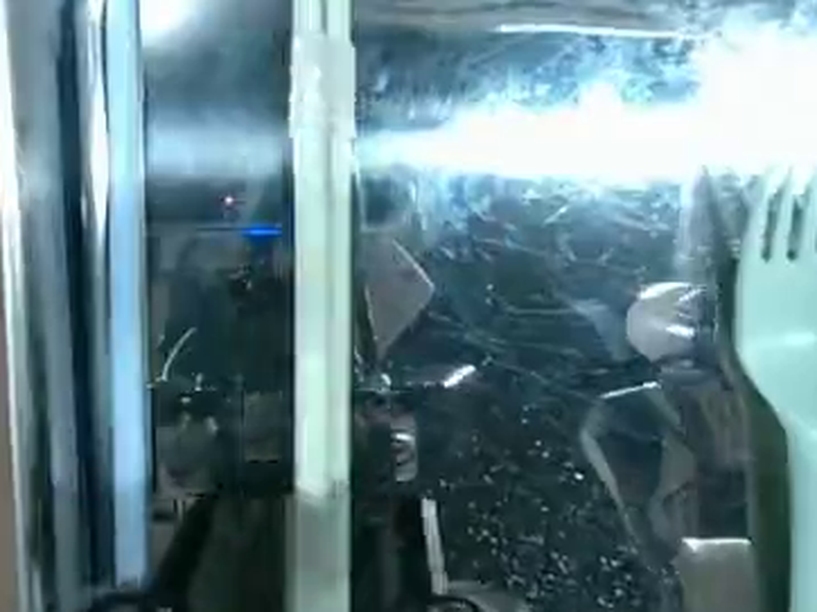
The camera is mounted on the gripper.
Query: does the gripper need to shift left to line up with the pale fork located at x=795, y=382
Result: no
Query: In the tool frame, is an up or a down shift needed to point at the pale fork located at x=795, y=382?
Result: up
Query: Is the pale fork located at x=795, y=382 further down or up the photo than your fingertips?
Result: up
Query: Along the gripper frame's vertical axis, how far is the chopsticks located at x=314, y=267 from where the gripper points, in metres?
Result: up: 0.047 metres
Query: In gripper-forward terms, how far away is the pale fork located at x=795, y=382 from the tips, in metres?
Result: 0.026 metres
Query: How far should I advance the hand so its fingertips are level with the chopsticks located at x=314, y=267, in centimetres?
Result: 1.8 centimetres
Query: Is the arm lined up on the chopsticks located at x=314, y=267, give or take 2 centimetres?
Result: no
